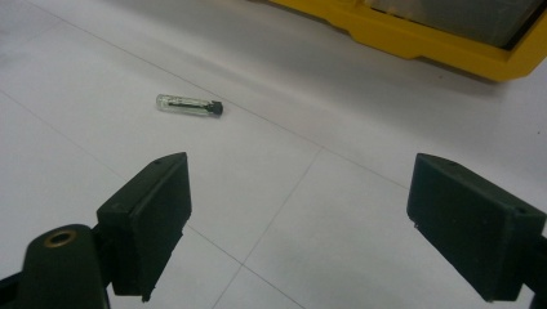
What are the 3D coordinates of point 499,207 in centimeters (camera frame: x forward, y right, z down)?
(6.5, 5.3, 1.3)

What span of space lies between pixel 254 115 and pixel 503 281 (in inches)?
6.83

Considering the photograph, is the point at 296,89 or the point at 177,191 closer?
the point at 177,191

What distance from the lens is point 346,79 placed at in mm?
230

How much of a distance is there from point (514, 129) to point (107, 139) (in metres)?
0.295

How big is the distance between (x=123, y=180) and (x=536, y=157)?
277 mm

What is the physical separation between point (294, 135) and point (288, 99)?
0.035 metres

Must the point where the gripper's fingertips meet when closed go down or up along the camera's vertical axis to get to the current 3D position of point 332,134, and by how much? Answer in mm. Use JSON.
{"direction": "up", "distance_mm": 21}

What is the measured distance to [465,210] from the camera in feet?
0.243

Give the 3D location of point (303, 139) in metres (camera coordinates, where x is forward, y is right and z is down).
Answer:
(0.200, 0.022, -0.010)

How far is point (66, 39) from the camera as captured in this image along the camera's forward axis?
0.275 m

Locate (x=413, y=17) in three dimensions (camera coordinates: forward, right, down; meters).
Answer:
(0.225, 0.114, -0.111)

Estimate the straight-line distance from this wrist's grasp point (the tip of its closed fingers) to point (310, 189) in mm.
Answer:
70

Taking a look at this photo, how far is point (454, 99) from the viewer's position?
21.5 centimetres

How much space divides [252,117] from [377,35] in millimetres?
129

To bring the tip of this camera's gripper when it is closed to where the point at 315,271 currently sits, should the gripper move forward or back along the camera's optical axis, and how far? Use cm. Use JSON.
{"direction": "forward", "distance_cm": 4.1}

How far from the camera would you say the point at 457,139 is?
0.196 m

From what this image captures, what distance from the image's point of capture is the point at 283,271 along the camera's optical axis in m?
0.154

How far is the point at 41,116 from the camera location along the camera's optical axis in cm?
22.1

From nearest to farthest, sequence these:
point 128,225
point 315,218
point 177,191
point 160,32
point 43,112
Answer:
point 128,225, point 177,191, point 315,218, point 43,112, point 160,32

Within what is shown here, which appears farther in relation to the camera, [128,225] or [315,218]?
[315,218]

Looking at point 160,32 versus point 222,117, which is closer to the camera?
point 222,117

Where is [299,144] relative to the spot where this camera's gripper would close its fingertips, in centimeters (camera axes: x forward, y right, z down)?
(8.5, 1.0, -1.3)

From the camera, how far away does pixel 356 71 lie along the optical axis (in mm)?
235

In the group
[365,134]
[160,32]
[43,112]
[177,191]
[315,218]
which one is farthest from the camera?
[160,32]

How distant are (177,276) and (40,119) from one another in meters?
0.175

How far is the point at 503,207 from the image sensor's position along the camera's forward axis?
64 mm
